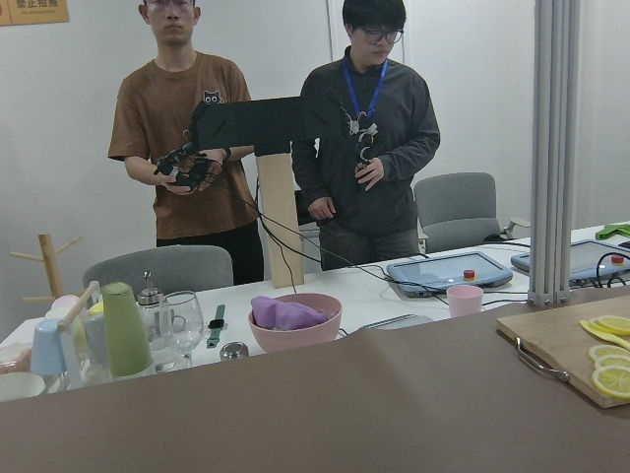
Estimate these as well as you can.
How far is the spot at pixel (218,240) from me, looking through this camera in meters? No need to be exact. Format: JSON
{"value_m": 1.7}
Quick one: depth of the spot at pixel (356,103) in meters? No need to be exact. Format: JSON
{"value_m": 1.5}
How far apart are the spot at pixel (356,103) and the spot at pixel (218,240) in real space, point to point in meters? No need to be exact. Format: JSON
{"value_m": 0.7}
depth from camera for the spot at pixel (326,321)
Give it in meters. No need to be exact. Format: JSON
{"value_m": 0.9}
